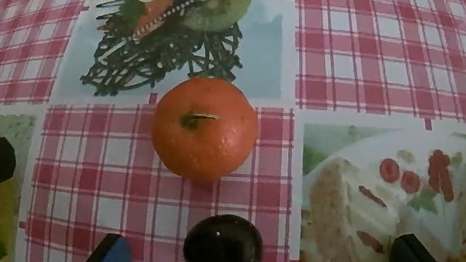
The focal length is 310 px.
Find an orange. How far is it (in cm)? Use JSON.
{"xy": [205, 122], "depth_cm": 9.6}
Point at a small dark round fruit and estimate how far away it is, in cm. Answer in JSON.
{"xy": [222, 248], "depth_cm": 9.6}
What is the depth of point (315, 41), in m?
0.14
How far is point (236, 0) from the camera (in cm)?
14.5
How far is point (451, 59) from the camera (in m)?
0.14
